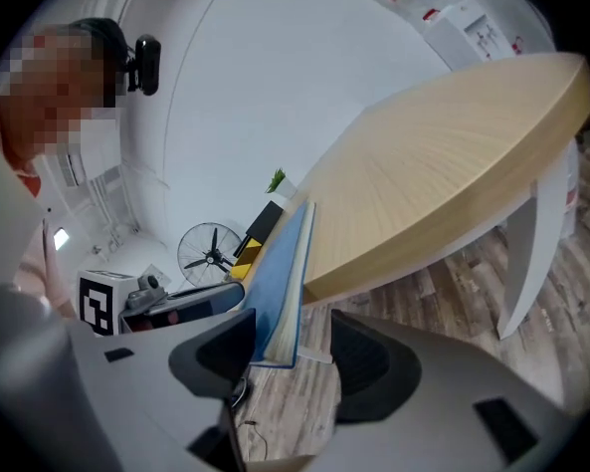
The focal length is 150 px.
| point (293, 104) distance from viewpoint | 736 millimetres. |
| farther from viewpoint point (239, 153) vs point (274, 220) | Point (239, 153). |
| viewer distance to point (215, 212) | 1510 millimetres. |
